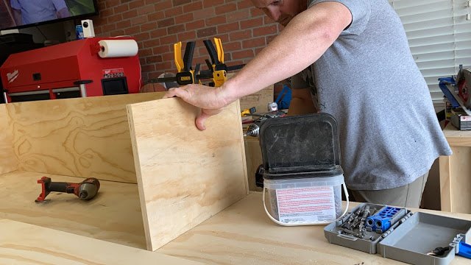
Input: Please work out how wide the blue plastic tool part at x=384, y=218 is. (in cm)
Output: My estimate is 4.9 centimetres.
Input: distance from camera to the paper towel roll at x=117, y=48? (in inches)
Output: Close to 154.8 inches.
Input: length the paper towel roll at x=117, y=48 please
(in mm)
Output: around 250 millimetres
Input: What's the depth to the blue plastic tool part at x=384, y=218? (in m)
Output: It's about 1.456 metres away.
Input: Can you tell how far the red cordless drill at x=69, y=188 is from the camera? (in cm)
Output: About 211.2 centimetres from the camera.
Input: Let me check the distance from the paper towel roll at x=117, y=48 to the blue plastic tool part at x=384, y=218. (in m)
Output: It's about 2.798 metres.
